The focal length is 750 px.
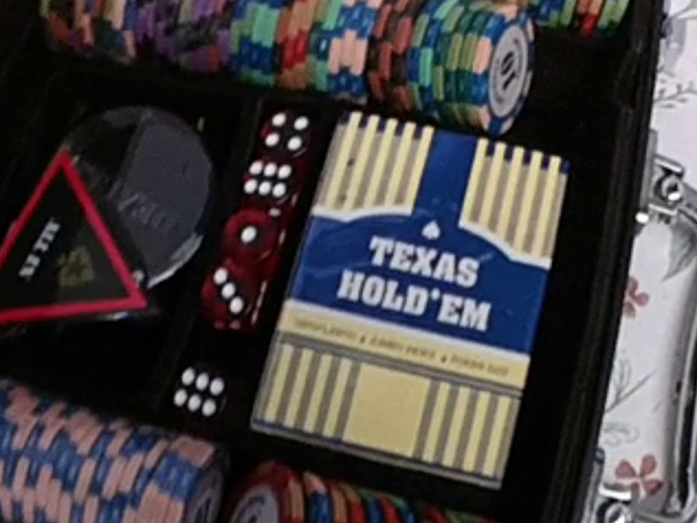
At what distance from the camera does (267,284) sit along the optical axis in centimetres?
20.7

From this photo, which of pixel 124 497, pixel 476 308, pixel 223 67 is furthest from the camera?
pixel 223 67

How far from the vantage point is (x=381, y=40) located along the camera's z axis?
0.203 meters

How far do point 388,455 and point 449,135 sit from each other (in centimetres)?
8.8

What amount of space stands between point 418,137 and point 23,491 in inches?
5.41

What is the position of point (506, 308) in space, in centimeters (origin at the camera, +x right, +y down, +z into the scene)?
(4.0, 1.2, 18.8)

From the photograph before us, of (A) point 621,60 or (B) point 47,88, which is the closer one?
(A) point 621,60

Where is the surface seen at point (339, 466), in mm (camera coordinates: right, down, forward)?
(-3, 51, 181)

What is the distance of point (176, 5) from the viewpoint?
0.211 m

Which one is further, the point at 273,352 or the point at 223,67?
the point at 223,67

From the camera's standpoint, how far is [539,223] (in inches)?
7.63

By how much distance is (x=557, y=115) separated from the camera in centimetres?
23.2

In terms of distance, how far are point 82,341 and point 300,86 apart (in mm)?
96

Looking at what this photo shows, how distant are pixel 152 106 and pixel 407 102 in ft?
0.277

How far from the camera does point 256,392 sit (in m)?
0.194

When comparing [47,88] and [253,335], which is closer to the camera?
[253,335]

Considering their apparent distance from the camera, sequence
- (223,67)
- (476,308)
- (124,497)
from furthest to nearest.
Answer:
(223,67)
(476,308)
(124,497)

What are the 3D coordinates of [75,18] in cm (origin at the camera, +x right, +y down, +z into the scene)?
(-8.6, -7.7, 21.9)

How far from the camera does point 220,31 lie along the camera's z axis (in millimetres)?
211

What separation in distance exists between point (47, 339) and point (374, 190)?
10.2 centimetres

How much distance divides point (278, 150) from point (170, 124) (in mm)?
40

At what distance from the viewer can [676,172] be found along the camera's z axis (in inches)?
7.94

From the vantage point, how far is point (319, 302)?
0.193m
